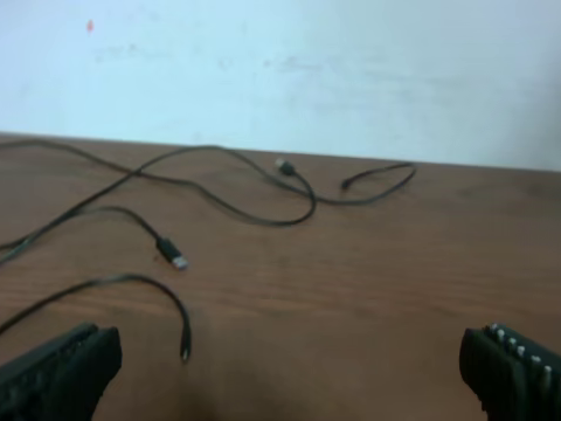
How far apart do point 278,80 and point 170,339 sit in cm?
41.3

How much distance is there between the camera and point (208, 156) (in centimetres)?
60.4

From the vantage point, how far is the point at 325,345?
0.327 metres

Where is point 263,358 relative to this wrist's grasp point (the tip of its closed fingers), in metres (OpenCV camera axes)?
(-0.016, 0.087, 0.215)

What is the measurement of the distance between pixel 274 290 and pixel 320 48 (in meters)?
0.374

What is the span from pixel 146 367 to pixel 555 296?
42.8cm

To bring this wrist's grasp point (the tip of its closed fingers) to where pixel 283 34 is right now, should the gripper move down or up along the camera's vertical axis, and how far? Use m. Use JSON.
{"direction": "up", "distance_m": 0.287}

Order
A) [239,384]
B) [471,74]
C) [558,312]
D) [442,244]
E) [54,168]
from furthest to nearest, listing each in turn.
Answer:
[471,74] > [54,168] > [442,244] > [558,312] > [239,384]

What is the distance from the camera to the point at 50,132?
0.602 m

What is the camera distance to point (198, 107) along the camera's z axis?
0.595m

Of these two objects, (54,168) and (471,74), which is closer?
(54,168)

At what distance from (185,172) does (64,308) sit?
26.6 centimetres

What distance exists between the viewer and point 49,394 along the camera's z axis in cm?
7.5

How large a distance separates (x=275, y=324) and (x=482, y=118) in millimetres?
522

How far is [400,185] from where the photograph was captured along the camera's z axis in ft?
1.928

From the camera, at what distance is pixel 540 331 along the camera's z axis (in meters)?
0.365

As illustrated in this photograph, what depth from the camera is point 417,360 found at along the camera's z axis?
32.2 centimetres

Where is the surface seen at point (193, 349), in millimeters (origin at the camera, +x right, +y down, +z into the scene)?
(-70, 113, 311)

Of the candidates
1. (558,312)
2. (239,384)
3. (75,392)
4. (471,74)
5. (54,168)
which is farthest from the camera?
(471,74)

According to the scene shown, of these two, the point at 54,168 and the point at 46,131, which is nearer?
the point at 54,168

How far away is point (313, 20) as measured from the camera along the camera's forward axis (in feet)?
1.767

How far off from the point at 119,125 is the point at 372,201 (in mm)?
406

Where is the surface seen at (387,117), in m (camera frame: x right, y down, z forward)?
(0.178, -0.154, 0.622)

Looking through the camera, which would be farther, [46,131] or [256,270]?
[46,131]

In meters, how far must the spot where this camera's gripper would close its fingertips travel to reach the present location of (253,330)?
0.249

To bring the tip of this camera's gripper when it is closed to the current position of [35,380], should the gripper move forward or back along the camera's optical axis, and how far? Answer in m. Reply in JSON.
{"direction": "back", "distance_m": 0.024}

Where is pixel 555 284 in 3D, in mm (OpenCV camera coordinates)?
(320, 86, 426)
